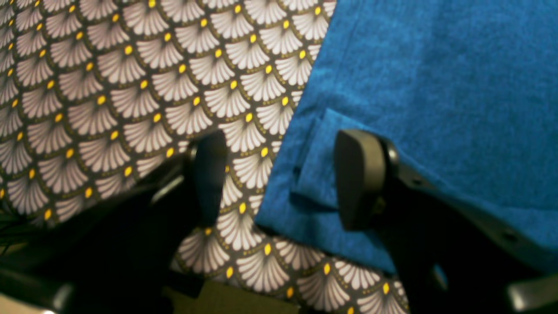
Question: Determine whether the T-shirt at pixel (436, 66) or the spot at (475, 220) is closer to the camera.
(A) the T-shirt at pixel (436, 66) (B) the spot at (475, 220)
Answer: (B) the spot at (475, 220)

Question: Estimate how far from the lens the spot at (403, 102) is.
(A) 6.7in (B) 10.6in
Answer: (A) 6.7in

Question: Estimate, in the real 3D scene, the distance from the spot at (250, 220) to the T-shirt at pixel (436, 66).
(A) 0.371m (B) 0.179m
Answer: (B) 0.179m

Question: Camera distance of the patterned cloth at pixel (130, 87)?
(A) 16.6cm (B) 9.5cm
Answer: (A) 16.6cm

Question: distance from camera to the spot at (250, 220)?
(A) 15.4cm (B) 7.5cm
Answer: (A) 15.4cm

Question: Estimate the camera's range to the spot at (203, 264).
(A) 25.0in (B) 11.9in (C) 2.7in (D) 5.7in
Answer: (D) 5.7in

